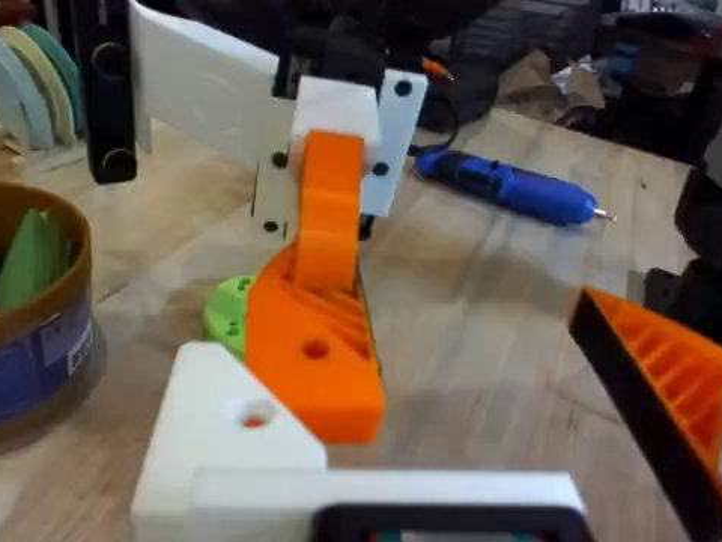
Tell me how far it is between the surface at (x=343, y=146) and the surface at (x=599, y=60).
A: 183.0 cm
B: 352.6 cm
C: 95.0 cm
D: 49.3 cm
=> A
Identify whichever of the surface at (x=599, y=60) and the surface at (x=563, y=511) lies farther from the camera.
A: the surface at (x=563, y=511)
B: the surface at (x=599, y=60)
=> B
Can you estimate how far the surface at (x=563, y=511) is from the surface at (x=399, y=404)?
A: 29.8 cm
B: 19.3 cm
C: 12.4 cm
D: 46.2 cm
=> A
